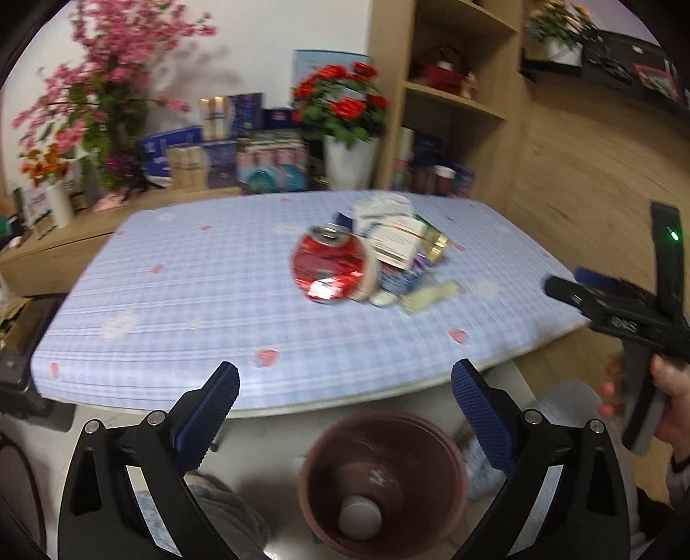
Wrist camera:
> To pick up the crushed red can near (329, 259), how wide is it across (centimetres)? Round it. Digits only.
9
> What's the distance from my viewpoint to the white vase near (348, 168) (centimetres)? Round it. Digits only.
73
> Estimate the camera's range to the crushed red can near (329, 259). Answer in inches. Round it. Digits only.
13
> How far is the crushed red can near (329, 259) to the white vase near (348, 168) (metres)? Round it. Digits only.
0.51
